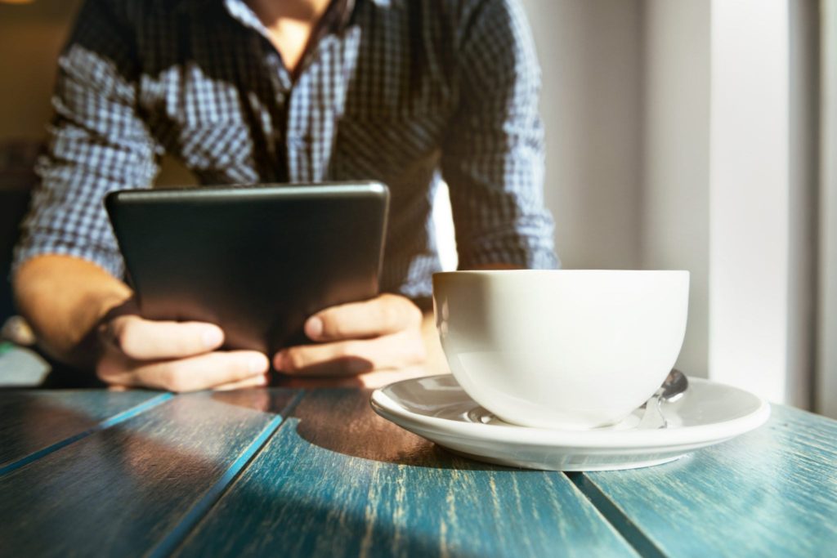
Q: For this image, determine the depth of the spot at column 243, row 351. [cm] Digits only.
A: 55.3
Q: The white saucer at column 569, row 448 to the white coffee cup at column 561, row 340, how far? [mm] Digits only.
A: 48
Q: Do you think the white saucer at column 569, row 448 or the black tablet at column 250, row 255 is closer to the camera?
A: white saucer
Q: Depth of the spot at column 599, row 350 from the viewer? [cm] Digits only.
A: 28.5
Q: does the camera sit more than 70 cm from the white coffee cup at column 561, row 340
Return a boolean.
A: False
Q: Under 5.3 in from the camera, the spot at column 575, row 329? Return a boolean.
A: False
